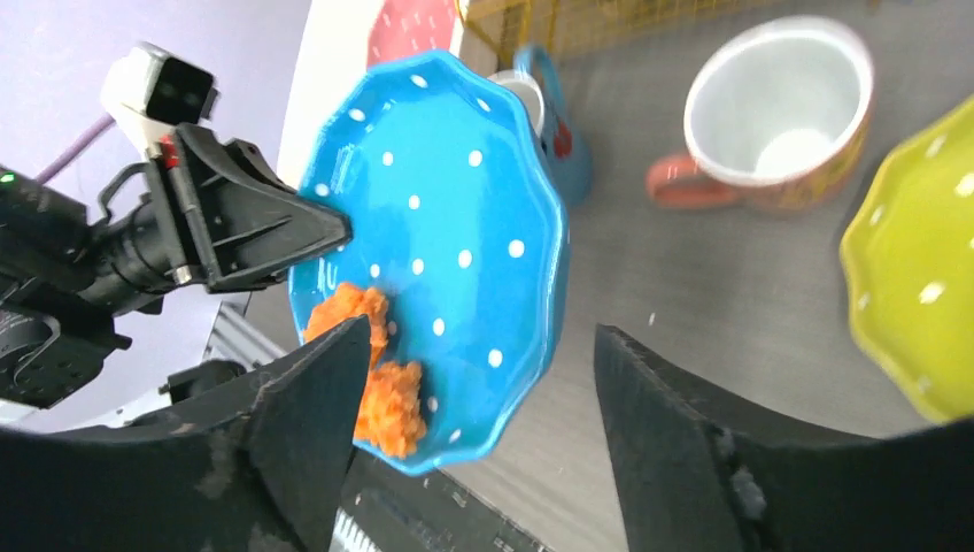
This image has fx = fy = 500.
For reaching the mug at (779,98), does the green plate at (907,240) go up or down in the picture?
up
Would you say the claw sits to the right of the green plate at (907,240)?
no
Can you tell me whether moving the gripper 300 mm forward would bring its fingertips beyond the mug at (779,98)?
yes
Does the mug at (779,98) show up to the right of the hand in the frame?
yes
